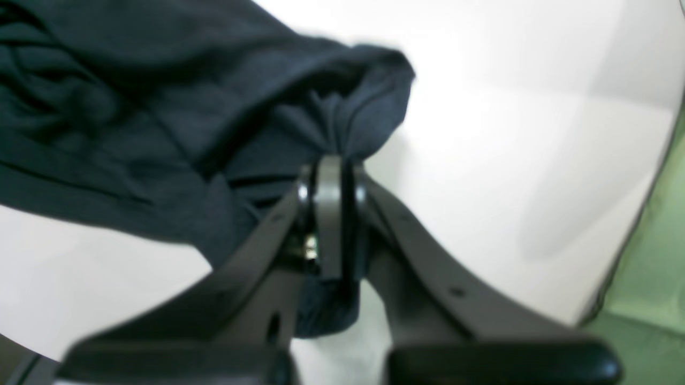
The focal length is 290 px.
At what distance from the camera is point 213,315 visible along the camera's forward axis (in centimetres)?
5.2

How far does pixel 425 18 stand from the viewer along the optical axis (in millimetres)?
222

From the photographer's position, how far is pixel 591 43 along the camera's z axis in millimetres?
260

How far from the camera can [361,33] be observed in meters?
0.21

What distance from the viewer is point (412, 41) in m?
0.22
